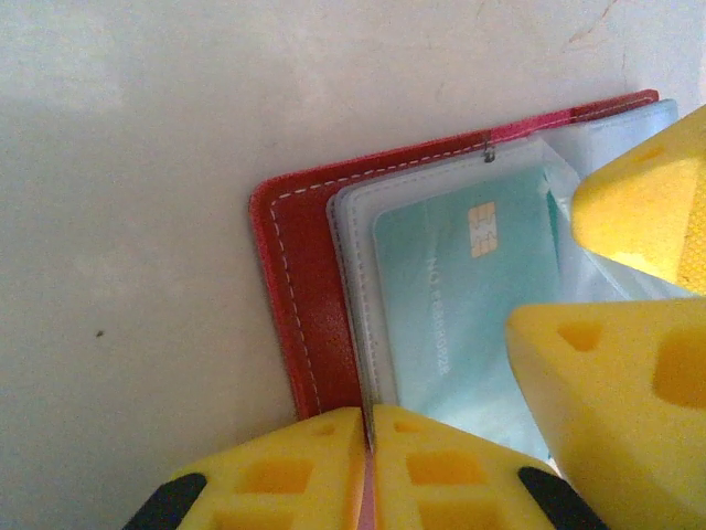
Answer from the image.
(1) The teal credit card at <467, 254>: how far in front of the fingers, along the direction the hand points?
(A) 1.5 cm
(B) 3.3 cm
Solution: (A)
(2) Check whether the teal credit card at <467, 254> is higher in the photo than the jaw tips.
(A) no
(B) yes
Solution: (B)
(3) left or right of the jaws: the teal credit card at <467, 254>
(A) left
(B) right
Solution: (B)
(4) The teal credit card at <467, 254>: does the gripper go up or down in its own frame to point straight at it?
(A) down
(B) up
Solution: (B)
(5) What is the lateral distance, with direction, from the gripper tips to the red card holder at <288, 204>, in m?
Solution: 0.013 m to the left
